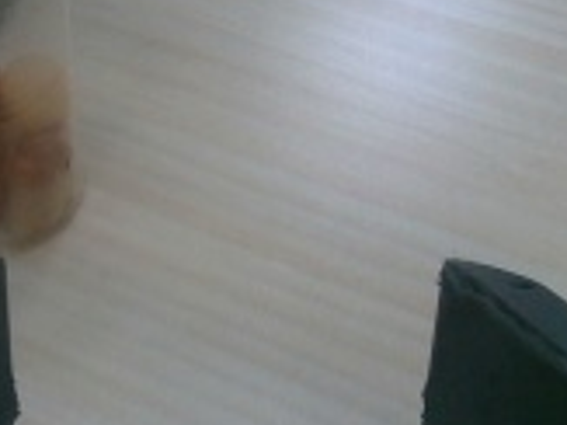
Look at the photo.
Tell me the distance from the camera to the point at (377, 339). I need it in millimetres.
~212 mm
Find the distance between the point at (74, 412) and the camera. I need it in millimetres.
~186 mm
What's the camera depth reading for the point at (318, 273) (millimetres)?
~223 mm
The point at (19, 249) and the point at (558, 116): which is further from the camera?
the point at (558, 116)
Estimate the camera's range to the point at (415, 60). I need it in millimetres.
~284 mm
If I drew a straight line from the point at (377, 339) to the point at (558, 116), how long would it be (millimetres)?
~112 mm
